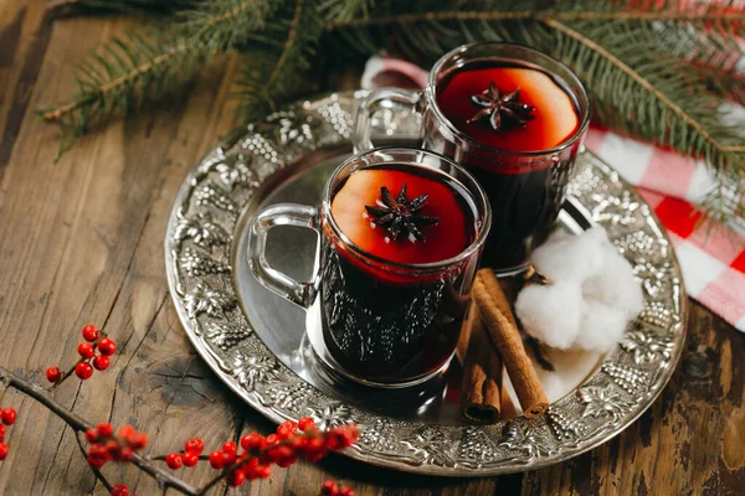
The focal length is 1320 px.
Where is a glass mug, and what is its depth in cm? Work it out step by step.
Pixel: (374, 287)
Edges: (376, 150), (381, 386)
Apparent span = √((381 − 376)² + (386 − 150)²) = 236 px
Real span ≈ 10.9 cm
Depth = focal length × real span / apparent span = 1320 × 10.9 / 236 = 61.0 cm
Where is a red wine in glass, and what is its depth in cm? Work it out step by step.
Pixel: (383, 294)
Edges: (380, 381), (410, 165)
Apparent span = √((410 − 380)² + (381 − 165)²) = 218 px
Real span ≈ 10.0 cm
Depth = focal length × real span / apparent span = 1320 × 10.0 / 218 = 60.6 cm
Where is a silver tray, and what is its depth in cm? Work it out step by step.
Pixel: (426, 412)
Edges: (169, 237), (661, 389)
Apparent span = √((661 − 169)² + (389 − 237)²) = 515 px
Real span ≈ 25.8 cm
Depth = focal length × real span / apparent span = 1320 × 25.8 / 515 = 66.1 cm
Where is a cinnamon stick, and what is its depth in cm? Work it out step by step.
Pixel: (508, 342)
Edges: (479, 270), (539, 414)
Apparent span = √((539 − 479)² + (414 − 270)²) = 156 px
Real span ≈ 7.7 cm
Depth = focal length × real span / apparent span = 1320 × 7.7 / 156 = 65.2 cm
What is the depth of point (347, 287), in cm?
59.4
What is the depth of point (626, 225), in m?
0.732
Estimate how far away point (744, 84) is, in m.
0.809
